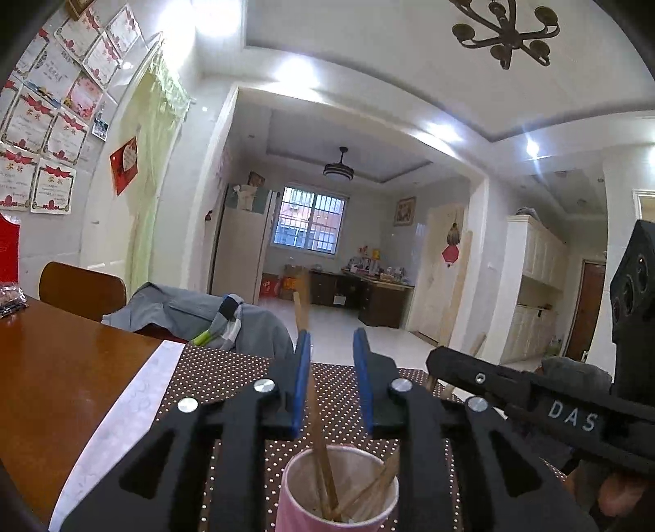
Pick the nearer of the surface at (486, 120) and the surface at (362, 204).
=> The surface at (486, 120).
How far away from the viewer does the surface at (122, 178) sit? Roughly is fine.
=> Approximately 4 ft.
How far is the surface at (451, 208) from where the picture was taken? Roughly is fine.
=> Approximately 11 ft.
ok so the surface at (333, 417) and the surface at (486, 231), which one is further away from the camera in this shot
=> The surface at (486, 231).
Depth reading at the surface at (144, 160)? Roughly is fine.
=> Approximately 4 ft.
